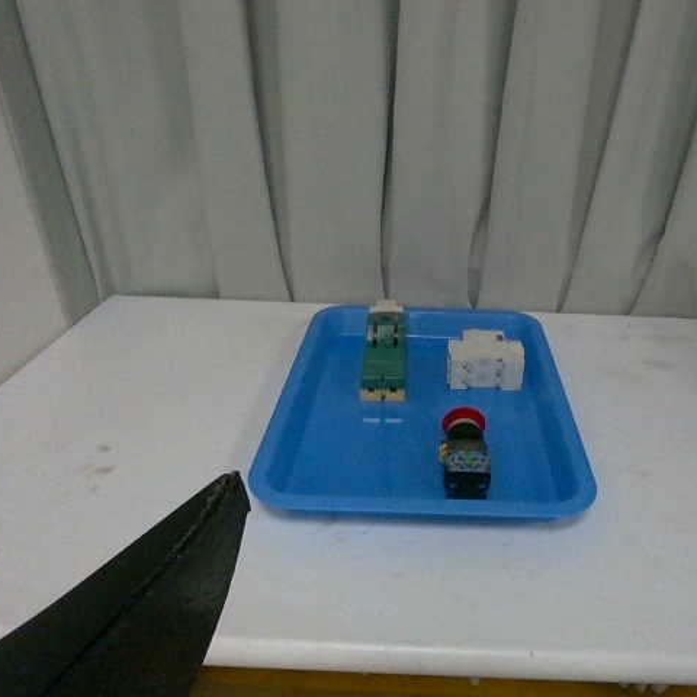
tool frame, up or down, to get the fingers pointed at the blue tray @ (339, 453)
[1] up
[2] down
[2]
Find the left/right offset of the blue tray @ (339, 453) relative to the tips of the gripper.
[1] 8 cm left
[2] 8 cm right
[1]
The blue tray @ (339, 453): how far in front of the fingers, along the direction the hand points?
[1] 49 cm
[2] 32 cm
[2]
